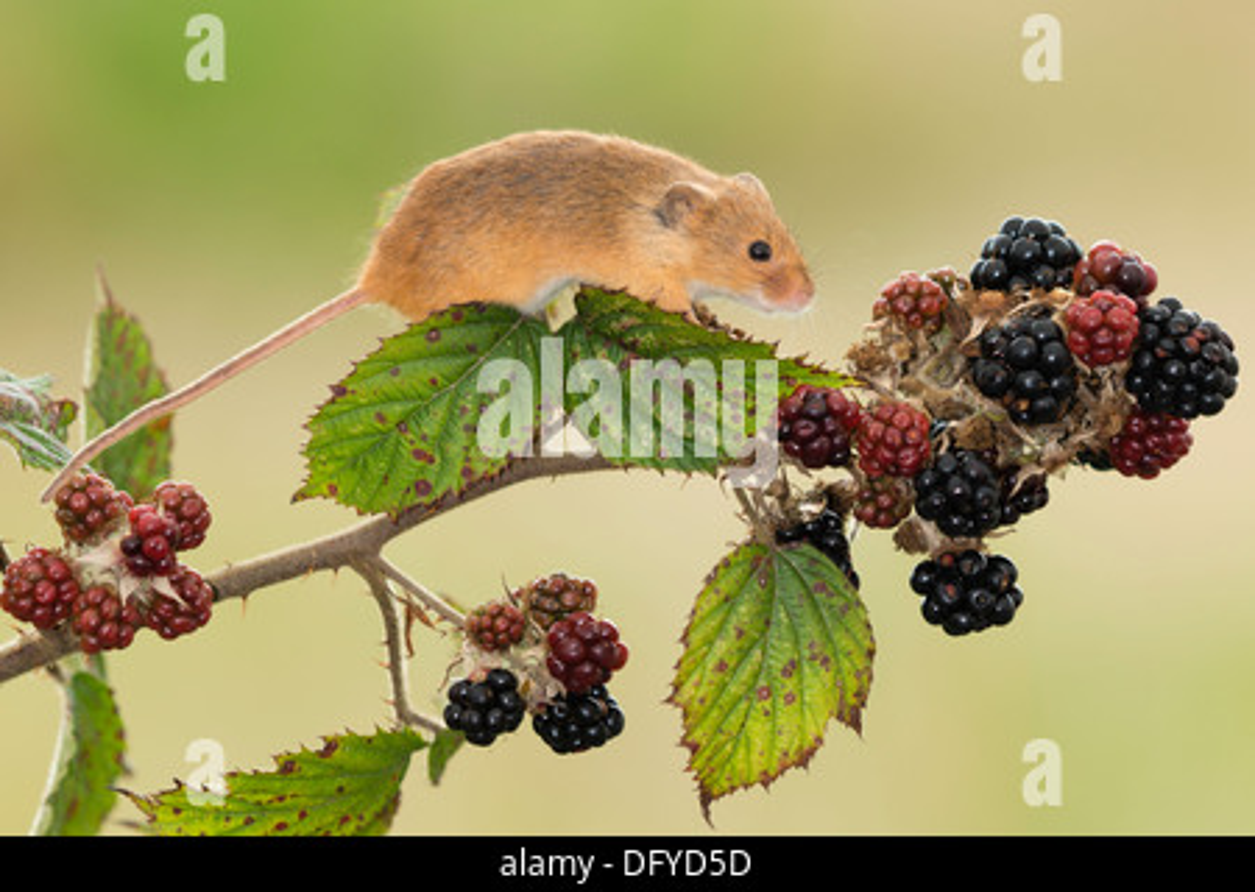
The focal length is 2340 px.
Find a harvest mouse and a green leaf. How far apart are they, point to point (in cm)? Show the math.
Harvest mouse: pixel (548, 243), depth ~ 34.3 cm
Green leaf: pixel (297, 793), depth ~ 30.4 cm
Gap in the image plane ~ 8.1 cm
Depth gap = 34.3 - 30.4 = 3.9 cm
Straight-line distance = sqrt(gap in the image plane**2 + depth gap**2) = sqrt(8.1**2 + 3.9**2) = 9.0 cm
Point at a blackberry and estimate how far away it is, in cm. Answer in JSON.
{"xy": [1181, 363], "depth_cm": 27.6}
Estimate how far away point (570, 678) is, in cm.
29.0
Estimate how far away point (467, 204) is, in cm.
33.4
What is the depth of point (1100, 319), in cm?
27.2
